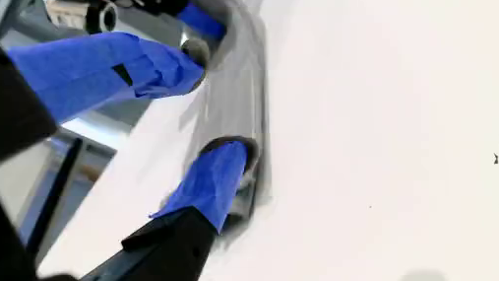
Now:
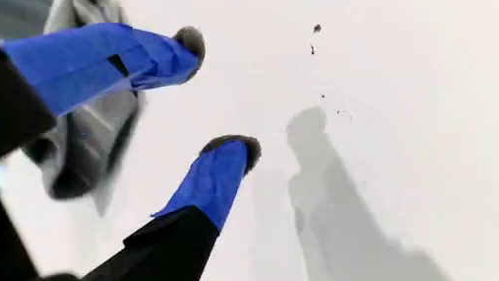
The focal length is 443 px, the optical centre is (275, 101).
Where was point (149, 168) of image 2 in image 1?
[278, 210]
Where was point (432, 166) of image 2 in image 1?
out of view
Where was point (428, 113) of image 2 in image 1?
out of view
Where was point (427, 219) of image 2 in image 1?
out of view
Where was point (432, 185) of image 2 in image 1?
out of view
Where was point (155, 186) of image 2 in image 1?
[282, 232]
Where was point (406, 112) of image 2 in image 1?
out of view
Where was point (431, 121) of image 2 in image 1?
out of view
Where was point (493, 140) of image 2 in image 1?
out of view
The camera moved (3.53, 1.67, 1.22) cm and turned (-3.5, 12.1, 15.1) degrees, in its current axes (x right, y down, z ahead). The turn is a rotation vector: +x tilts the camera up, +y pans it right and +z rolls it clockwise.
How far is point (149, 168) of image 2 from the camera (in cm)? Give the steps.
Match in image 1: (278, 210)
Lens distortion: small
Without the rotation = (278, 210) rotated by (3.5, -12.1, -15.1) degrees = (210, 191)
Parallax in x = 210 - 149 = 61 px
Pixels from centre = 210 - 275 = -65 px
Depth = (focal length * move right - pixels from centre * move ahead) / parallax = (443 * 3.53 - (-65) * 1.22) / 61 = (1563.79 - (-79.3)) / 61 = 1643.09 / 61 = 26.9 cm
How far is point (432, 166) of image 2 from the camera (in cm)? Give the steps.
Match in image 1: out of view, so can't triangulate
Depth ~ 12.0 cm
